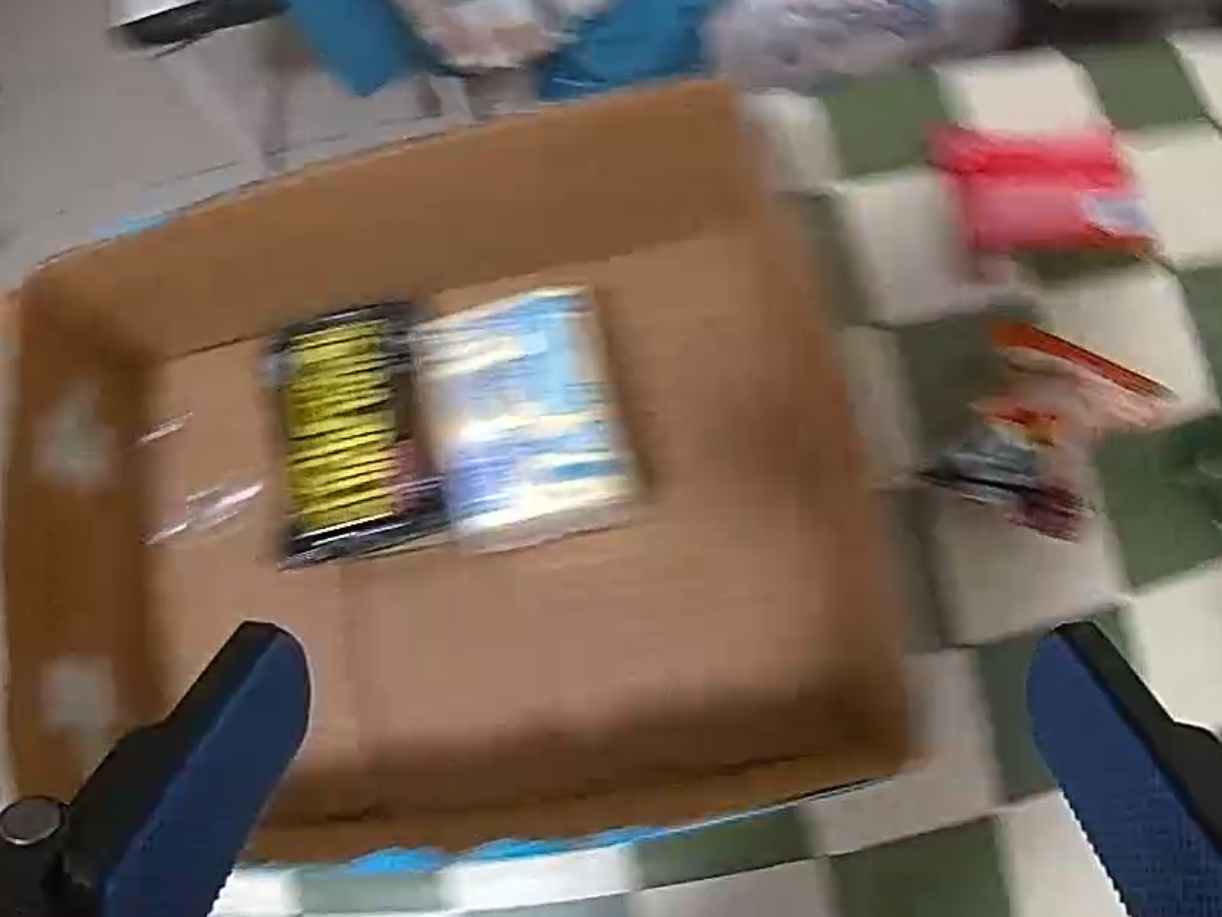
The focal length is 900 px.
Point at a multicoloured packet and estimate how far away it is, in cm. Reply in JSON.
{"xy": [1037, 428], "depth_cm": 33.0}
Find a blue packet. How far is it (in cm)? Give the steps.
Position in the image: (533, 421)
Opposite edges: (493, 300), (552, 536)
Apparent size = √((552 − 493)² + (536 − 300)²) = 243 px
Actual size ≈ 9.5 cm
Distance from the camera = focal length × actual size ÷ apparent size = 900 × 9.5 ÷ 243 = 35.2 cm
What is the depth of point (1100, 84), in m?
0.430
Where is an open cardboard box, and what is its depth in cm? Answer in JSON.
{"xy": [804, 281], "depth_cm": 29.3}
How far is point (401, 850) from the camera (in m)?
0.236
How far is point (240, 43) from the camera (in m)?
1.396
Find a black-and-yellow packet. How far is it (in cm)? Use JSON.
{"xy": [350, 437], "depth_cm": 36.6}
